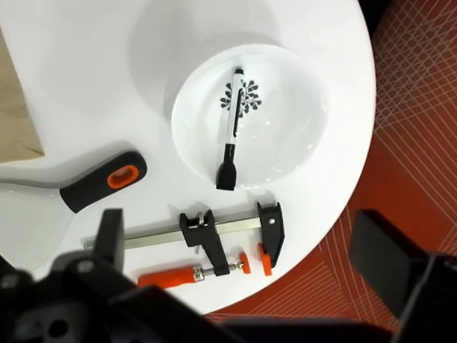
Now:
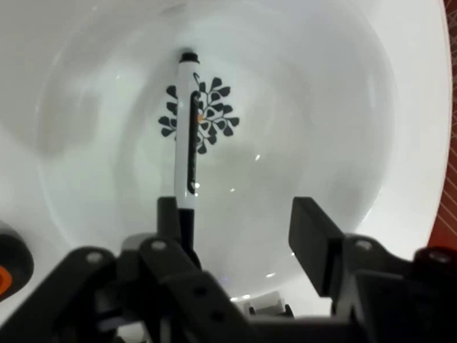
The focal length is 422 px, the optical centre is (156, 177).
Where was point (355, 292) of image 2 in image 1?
on the gripper
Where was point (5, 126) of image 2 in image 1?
[143, 97]
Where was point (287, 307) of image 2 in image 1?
[277, 203]
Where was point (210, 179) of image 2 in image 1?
[242, 131]
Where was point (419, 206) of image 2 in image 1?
[357, 155]
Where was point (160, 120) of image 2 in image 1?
[221, 99]
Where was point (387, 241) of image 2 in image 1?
[338, 174]
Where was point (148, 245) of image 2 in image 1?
on the gripper
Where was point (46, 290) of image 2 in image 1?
on the gripper
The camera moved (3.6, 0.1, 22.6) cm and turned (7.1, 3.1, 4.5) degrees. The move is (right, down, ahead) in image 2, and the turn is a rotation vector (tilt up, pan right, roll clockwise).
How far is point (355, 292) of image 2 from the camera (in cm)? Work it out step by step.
In image 1: it moves with the camera, so can't triangulate
Depth ≈ 9.7 cm
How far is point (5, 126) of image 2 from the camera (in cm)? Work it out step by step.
In image 1: (143, 97)
Lens distortion: small
Corrected for the turn = (143, 97) rotated by (-7.1, -3.1, -4.5) degrees = (116, 152)
Disparity in x = 116 - 5 = 111 px
Pixels from centre = 116 - 156 = -40 px
Depth = (focal length · move right - pixels from centre · move ahead) / disparity = (422 · 3.6 - (-40) · 22.6) / 111 = (1519.2 - (-904)) / 111 = 2423.2 / 111 = 21.8 cm
